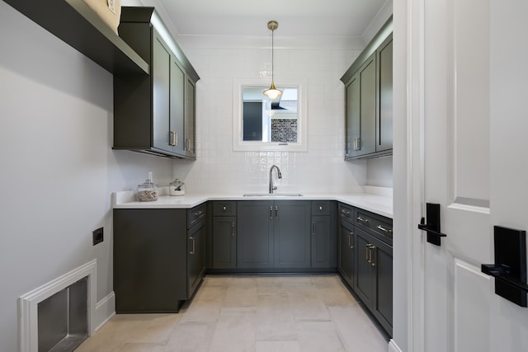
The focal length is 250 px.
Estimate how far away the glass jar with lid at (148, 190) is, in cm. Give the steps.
Edges: (147, 179), (147, 201)
Real size ≈ 21.3 cm
Size in the image = 201 - 179 = 22 px
Distance from the camera = focal length · real size / size in the image = 250 · 21.3 / 22 = 242.0 cm
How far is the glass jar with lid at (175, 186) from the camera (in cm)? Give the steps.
Edges: (176, 178), (176, 196)
Real size ≈ 20.6 cm
Size in the image = 196 - 178 = 18 px
Distance from the camera = focal length · real size / size in the image = 250 · 20.6 / 18 = 286.1 cm
